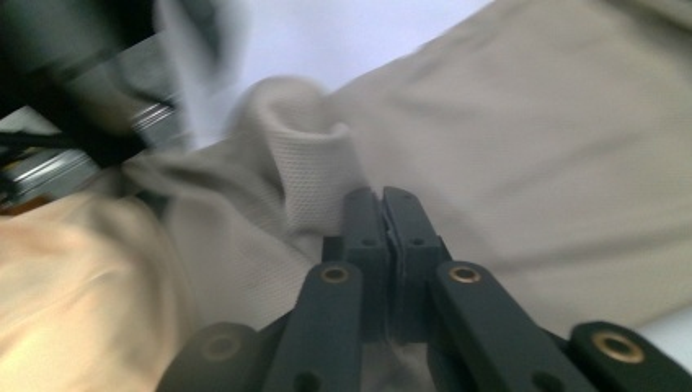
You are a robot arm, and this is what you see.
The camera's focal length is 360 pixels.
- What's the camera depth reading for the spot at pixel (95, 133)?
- 36.7 centimeters
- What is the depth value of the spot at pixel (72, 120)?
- 34.9 centimeters
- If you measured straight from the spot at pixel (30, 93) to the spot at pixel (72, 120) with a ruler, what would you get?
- 3.8 centimeters
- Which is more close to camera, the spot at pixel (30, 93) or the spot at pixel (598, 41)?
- The spot at pixel (598, 41)
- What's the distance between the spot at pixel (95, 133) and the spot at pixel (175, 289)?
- 24.8 centimeters
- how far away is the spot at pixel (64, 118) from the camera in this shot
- 34.5 centimeters
